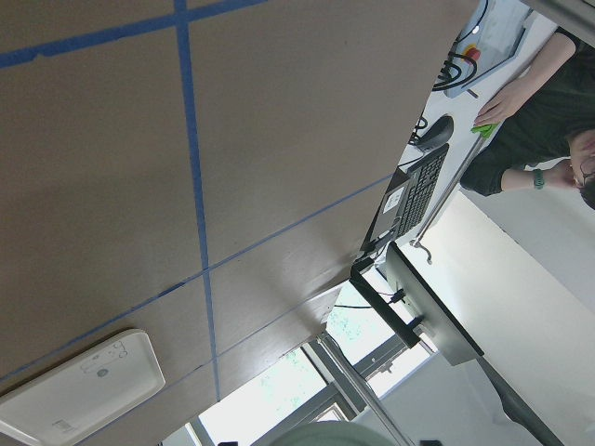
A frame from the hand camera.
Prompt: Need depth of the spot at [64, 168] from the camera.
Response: Roughly 0.361 meters.

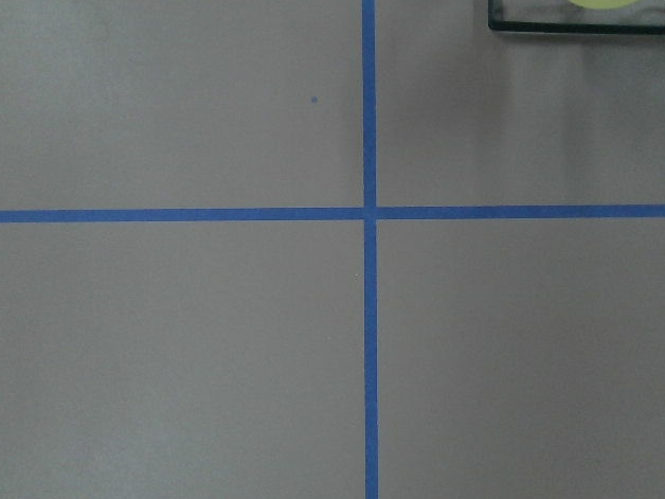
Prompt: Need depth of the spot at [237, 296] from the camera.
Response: Roughly 0.396 meters.

